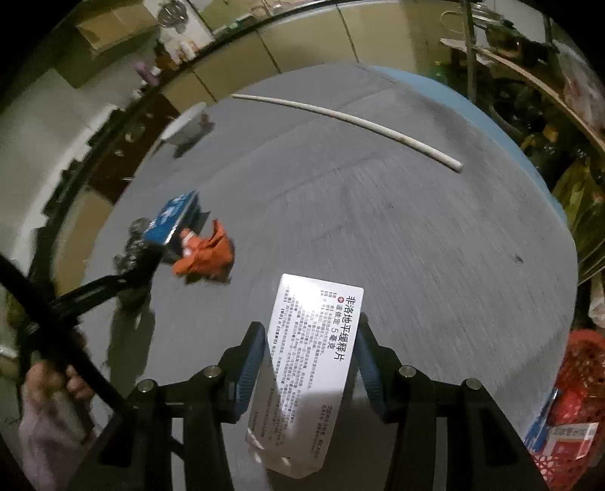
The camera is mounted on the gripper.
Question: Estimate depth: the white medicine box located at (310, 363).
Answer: 10.7 cm

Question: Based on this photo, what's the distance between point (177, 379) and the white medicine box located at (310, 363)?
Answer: 16.0 cm

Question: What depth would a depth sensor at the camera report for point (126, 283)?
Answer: 21.4 cm

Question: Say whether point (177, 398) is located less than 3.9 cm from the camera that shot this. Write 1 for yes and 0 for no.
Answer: 0

